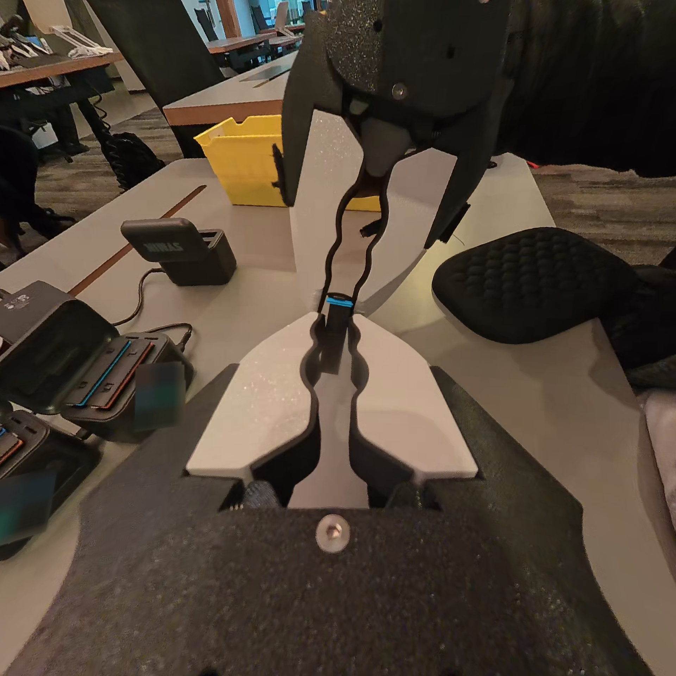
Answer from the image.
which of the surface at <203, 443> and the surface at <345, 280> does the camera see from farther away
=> surface at <345, 280>
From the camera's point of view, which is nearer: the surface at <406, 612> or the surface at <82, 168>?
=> surface at <406, 612>
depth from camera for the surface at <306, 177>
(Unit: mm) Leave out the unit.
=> 130
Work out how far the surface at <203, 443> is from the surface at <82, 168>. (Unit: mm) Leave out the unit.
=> 4456
